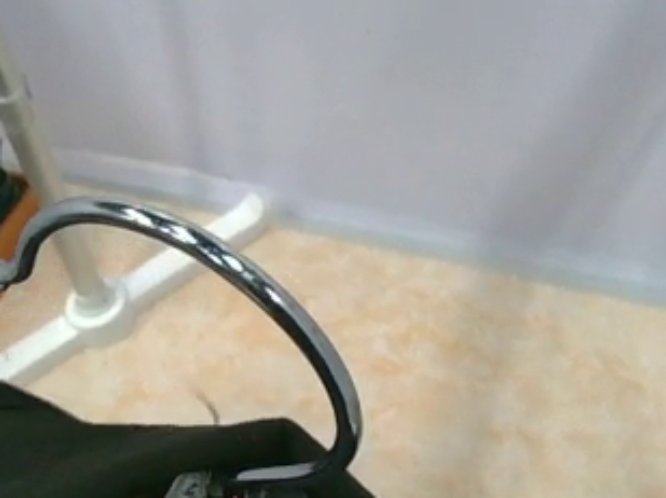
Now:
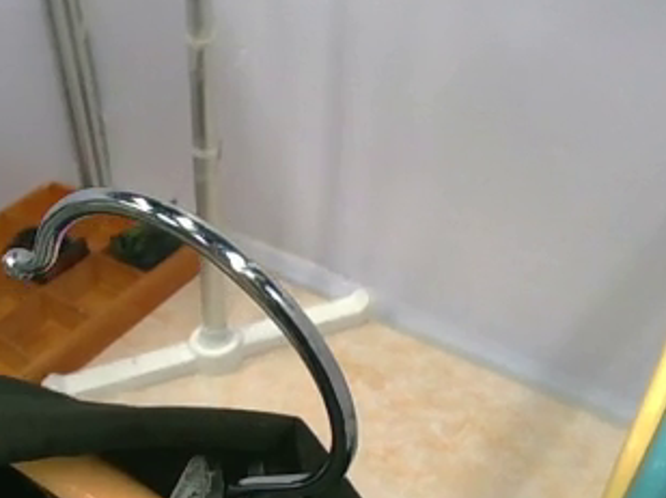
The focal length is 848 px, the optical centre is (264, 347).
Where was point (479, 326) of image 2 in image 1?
[399, 204]
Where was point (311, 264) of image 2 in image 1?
[184, 171]
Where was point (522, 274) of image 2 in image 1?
[439, 137]
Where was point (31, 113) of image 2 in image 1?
out of view
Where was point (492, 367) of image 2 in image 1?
[425, 251]
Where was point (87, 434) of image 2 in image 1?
moved
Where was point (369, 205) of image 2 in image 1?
[236, 90]
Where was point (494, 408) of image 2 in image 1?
[440, 304]
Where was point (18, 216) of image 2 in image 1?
out of view
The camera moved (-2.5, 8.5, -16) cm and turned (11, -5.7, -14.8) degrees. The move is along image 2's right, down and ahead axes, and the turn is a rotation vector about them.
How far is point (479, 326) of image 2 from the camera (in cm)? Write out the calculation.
Match in image 1: (399, 204)
Lens distortion: small
Corrected for the turn = (399, 204) rotated by (-11, 5.7, 14.8) degrees = (496, 416)
Shift in y = 416 - 326 = 90 px
Pixels from centre = 416 - 347 = 69 px
Depth = (focal length * move down - pixels from centre * move ahead) / shift = (848 * 8.5 - 69 * (-16)) / 90 = (7208 - (-1104)) / 90 = 8312 / 90 = 92.4 cm
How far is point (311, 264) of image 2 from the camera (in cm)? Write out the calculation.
Match in image 1: (184, 171)
Lens distortion: small
Corrected for the turn = (184, 171) rotated by (-11, 5.7, 14.8) degrees = (294, 331)
Shift in y = 331 - 264 = 67 px
Pixels from centre = 331 - 347 = -16 px
Depth = (focal length * move down - pixels from centre * move ahead) / shift = (848 * 8.5 - (-16) * (-16)) / 67 = (7208 - 256) / 67 = 6952 / 67 = 103.8 cm
